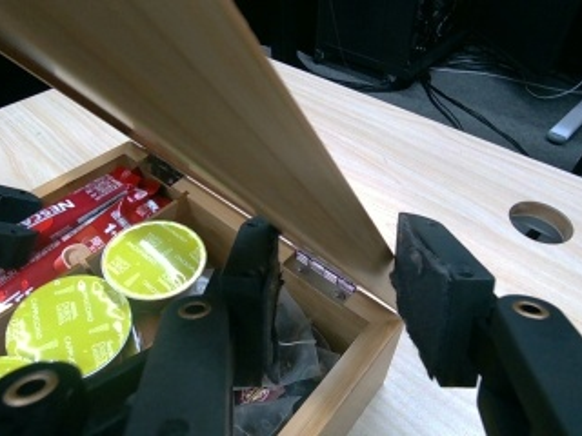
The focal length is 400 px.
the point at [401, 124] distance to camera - 43.3 cm
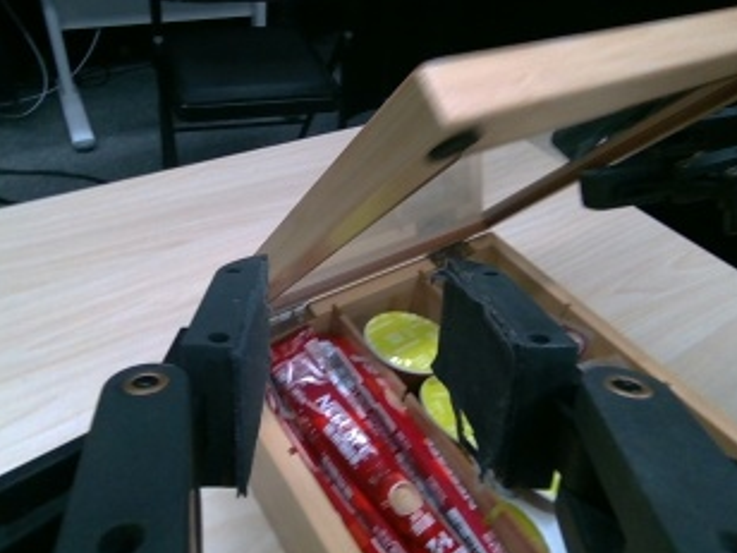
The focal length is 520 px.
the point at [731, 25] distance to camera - 14.1 cm
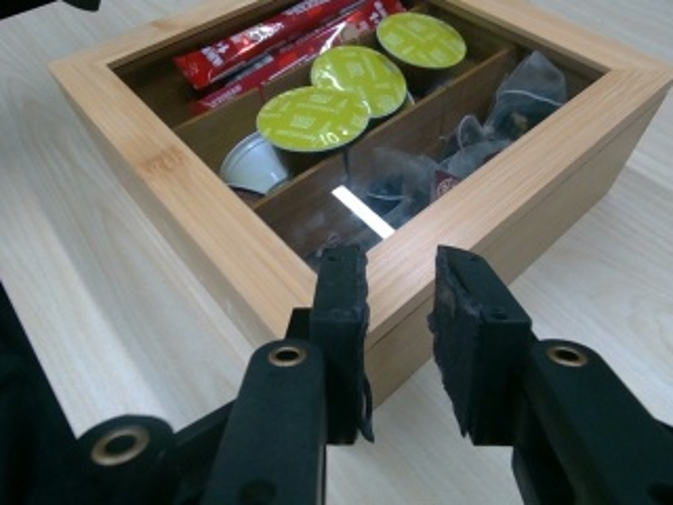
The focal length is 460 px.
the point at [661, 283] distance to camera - 24.3 cm
